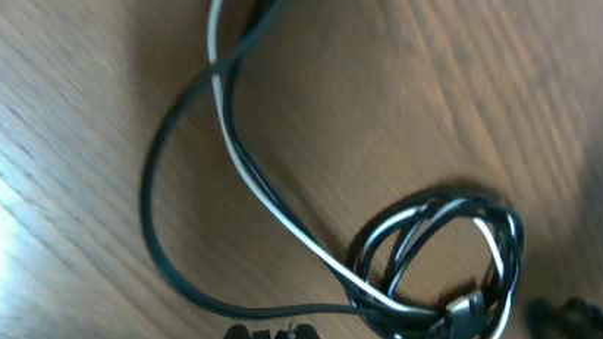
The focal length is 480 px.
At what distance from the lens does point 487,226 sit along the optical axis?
0.300 m

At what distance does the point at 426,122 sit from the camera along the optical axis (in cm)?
26.4

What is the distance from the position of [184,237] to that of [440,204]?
0.149m

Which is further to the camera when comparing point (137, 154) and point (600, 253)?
point (600, 253)

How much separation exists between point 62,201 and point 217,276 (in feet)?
0.257

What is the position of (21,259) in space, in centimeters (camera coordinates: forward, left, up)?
(18.6, 11.4, -3.6)

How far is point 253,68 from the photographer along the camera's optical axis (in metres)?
0.215

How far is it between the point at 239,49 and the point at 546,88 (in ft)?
0.652

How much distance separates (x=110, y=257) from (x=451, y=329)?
210 mm

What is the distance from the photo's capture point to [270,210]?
9.13 inches

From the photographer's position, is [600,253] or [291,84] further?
[600,253]

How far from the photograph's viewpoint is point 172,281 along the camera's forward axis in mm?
217

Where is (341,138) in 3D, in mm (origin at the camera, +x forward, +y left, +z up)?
(242, -19, 15)

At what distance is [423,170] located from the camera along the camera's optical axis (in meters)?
0.269

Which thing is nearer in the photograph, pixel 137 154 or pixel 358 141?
pixel 137 154

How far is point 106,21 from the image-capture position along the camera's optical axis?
0.184 meters

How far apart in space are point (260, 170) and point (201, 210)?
33 mm

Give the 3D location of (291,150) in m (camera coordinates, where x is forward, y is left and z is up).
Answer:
(0.231, 0.005, 0.009)

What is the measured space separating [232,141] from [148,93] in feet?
0.140

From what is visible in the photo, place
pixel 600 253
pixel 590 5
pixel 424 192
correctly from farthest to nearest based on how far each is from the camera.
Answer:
1. pixel 600 253
2. pixel 590 5
3. pixel 424 192

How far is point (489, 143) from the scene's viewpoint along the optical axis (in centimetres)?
28.8

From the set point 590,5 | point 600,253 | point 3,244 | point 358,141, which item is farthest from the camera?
point 600,253

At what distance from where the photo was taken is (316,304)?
255mm
